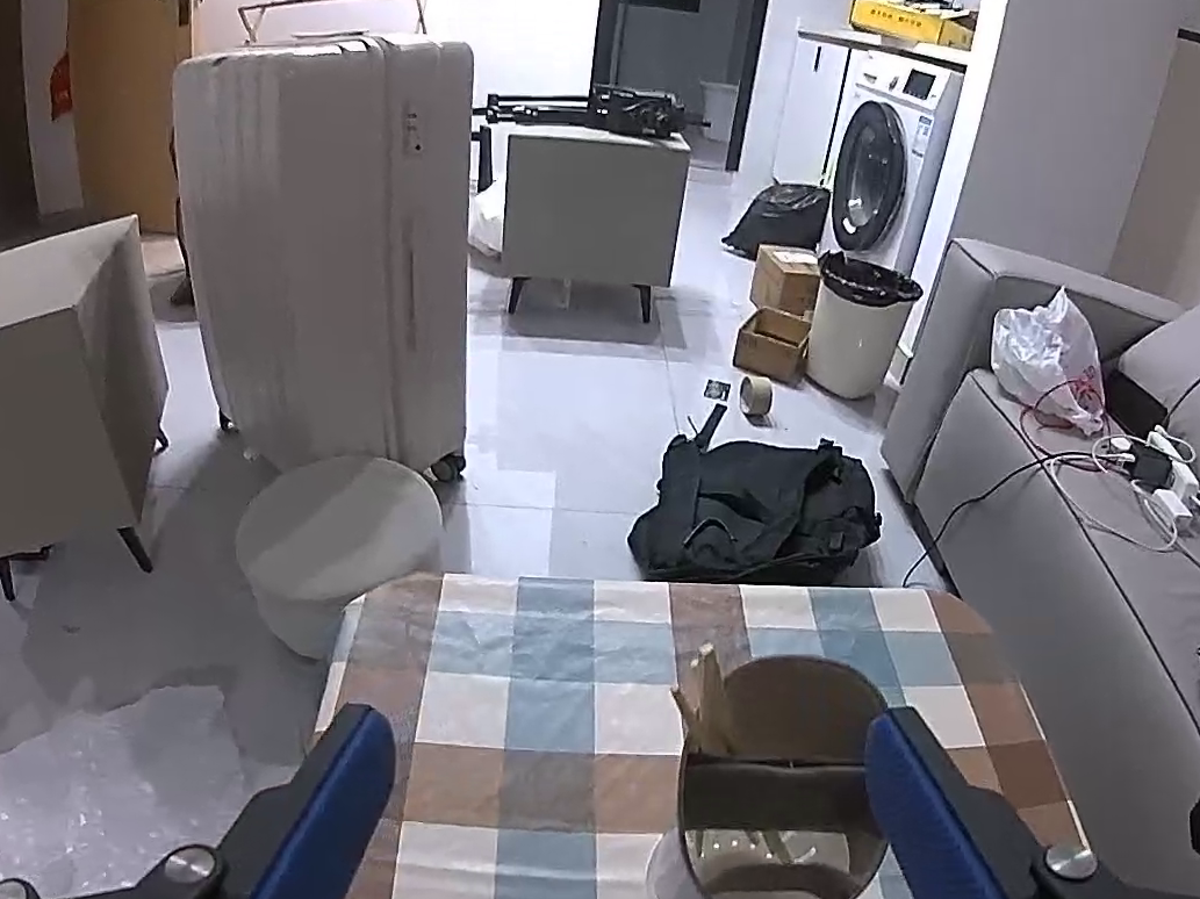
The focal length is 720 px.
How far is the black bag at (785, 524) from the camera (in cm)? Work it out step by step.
True span ≈ 36.1 cm
Opposite edges: (656, 483), (863, 550)
Span in pixels = √((863 - 656)² + (550 - 483)²) = 218 px
Depth = focal length · true span / span in pixels = 720 · 36.1 / 218 = 119.2 cm
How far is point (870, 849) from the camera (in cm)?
32.1
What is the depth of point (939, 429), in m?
1.190
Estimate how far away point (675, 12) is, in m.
4.065
